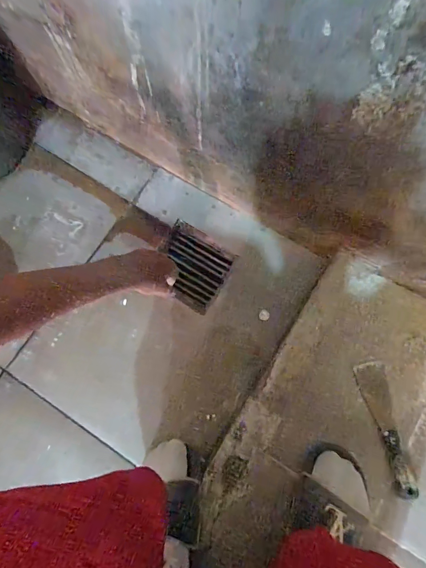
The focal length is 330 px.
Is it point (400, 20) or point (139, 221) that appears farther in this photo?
point (139, 221)

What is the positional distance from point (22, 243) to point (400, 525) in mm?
836

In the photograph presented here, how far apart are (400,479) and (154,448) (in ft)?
1.307

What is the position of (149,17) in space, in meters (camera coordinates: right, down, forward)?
(-0.070, -0.293, 0.365)

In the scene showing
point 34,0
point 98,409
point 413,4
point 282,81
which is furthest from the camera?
point 98,409

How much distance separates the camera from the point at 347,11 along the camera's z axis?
25.5 centimetres

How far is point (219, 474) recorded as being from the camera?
21.13 inches

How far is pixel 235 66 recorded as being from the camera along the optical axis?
14.20 inches

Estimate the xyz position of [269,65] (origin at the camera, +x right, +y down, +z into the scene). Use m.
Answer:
(0.058, -0.222, 0.337)

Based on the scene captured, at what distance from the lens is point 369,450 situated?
1.725ft

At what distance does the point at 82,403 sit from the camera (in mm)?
622

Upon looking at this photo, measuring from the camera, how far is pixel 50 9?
44.8 centimetres

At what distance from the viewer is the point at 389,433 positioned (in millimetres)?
532

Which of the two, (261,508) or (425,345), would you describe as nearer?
(261,508)

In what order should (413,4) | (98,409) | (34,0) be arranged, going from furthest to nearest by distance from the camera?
1. (98,409)
2. (34,0)
3. (413,4)

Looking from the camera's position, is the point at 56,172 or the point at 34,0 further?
the point at 56,172

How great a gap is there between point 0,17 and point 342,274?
2.354 ft

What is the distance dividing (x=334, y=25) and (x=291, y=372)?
0.463m

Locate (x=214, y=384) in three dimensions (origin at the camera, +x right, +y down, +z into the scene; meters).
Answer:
(0.002, 0.189, 0.621)

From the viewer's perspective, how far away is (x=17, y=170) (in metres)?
0.688

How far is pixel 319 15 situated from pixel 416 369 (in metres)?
0.528

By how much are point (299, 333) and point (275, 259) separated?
16.5 cm

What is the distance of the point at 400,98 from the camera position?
0.291 meters
